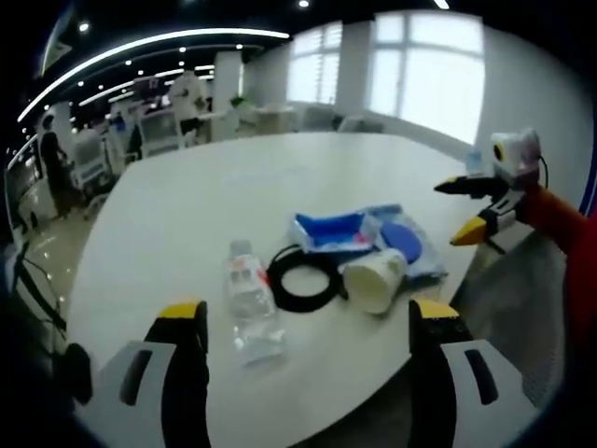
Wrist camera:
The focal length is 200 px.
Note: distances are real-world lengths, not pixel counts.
Distance (the spot at pixel [147, 308], the spot at pixel [296, 354]): 218 mm.
the spot at pixel [340, 231] to the spot at pixel [346, 174] straight line: 371 mm.
true distance the spot at pixel [285, 58] to the spot at pixel [414, 250]: 5030 mm.
the spot at pixel [147, 308] distance to camera: 195 mm.
the spot at pixel [296, 354] z distance from camera: 187 mm.
the spot at pixel [346, 174] camera distance: 654 mm.
the spot at pixel [165, 175] distance from viewpoint: 574 mm.
